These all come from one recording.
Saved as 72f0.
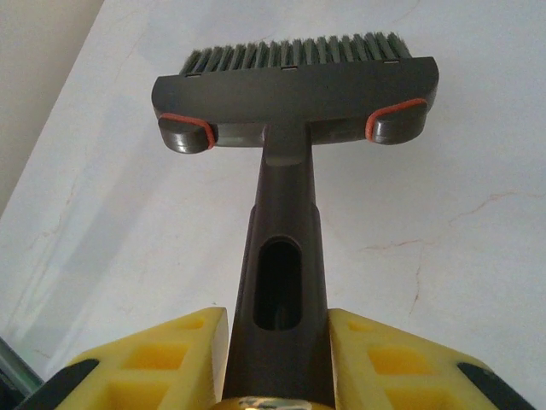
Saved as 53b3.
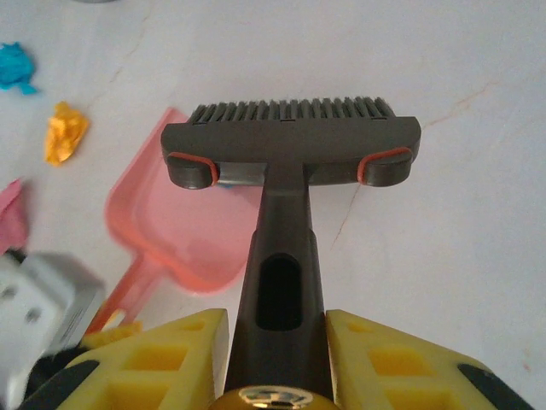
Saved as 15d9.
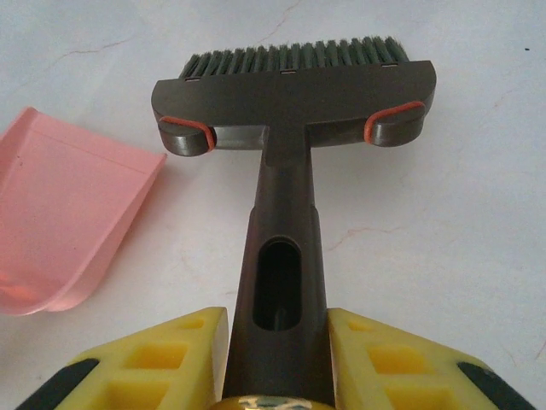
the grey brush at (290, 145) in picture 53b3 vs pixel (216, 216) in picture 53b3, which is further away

pixel (216, 216) in picture 53b3

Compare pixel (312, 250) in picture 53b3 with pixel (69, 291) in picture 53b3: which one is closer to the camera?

pixel (312, 250) in picture 53b3

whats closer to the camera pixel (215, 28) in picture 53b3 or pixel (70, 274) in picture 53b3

pixel (70, 274) in picture 53b3

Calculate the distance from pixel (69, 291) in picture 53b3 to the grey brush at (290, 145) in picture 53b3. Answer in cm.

13.5

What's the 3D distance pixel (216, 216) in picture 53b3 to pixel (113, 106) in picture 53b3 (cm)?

14.9

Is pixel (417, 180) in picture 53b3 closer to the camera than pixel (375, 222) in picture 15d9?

No

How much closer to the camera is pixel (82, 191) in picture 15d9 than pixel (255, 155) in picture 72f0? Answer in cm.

5.7

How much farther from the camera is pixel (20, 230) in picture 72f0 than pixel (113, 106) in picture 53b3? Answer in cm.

19.0

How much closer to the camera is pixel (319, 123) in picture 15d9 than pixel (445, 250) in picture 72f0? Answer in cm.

6.1

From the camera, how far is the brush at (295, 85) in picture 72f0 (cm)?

16.4

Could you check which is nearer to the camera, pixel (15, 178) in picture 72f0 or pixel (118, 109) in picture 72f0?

pixel (118, 109) in picture 72f0

